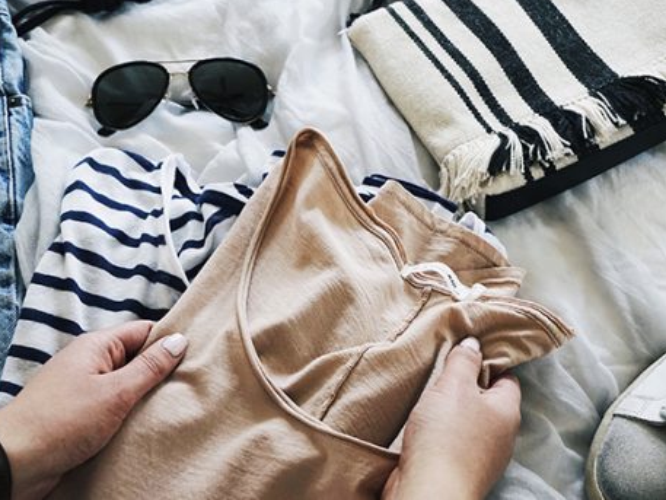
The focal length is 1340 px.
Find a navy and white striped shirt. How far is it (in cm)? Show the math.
Location: (134, 248)
Opposite edges: (25, 296), (423, 187)
Size in pixels = √((423 − 25)² + (296 − 187)²) = 413 px
Physical size ≈ 29.3 cm
Distance from the camera = focal length × physical size ÷ size in pixels = 1340 × 29.3 ÷ 413 = 95.1 cm
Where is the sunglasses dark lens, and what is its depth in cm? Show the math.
Location: (128, 94)
Opposite edges: (95, 114), (165, 70)
Size in pixels = √((165 − 95)² + (114 − 70)²) = 83 px
Physical size ≈ 6.5 cm
Distance from the camera = focal length × physical size ÷ size in pixels = 1340 × 6.5 ÷ 83 = 104.9 cm
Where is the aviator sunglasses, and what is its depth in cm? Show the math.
Location: (204, 82)
Opposite edges: (91, 95), (271, 88)
Size in pixels = √((271 − 91)² + (95 − 88)²) = 180 px
Physical size ≈ 14.2 cm
Distance from the camera = focal length × physical size ÷ size in pixels = 1340 × 14.2 ÷ 180 = 105.7 cm
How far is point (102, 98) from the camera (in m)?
1.05
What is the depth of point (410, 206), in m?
0.95
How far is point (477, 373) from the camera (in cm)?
89.0
